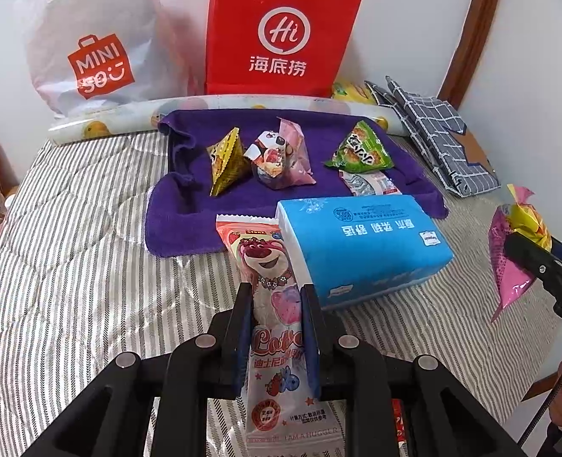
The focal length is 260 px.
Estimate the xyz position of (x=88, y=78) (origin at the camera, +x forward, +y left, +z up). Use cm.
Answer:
(24.9, 27.2, 21.1)

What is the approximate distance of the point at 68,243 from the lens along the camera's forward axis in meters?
0.196

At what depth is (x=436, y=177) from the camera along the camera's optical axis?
1.383 feet

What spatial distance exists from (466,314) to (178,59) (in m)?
0.520

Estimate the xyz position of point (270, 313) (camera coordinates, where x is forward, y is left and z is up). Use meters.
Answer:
(0.102, 0.004, -0.034)

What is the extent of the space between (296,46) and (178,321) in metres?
0.414

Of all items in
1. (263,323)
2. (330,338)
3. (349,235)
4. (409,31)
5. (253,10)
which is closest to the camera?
(330,338)

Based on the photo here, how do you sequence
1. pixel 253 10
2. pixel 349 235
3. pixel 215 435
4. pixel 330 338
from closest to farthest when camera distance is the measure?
pixel 330 338
pixel 215 435
pixel 349 235
pixel 253 10

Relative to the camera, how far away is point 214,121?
33.8 cm

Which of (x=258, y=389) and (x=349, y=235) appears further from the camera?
(x=349, y=235)

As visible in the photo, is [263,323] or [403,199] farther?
[403,199]

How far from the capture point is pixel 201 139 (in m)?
0.332

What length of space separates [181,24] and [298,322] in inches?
20.29

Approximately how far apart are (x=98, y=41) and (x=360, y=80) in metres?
0.568

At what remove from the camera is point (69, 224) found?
0.692ft

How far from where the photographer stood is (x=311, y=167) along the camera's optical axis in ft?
1.105

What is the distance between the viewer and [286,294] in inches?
4.26

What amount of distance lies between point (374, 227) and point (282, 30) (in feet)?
1.099

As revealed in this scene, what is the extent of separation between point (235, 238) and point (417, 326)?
19.8cm

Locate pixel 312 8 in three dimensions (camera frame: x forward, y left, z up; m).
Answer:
(0.297, -0.050, 0.338)

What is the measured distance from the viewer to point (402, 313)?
22.2 centimetres

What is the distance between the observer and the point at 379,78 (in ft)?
1.833

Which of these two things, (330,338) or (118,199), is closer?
(330,338)
